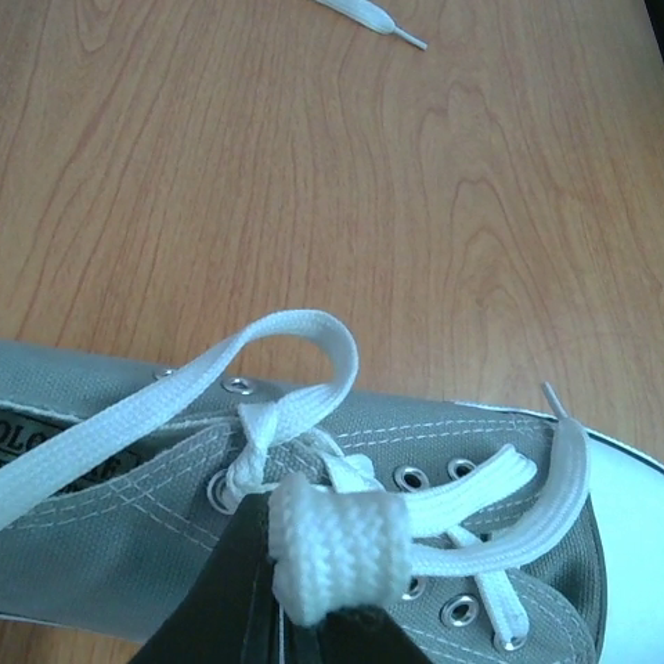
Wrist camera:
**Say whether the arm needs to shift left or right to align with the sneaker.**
left

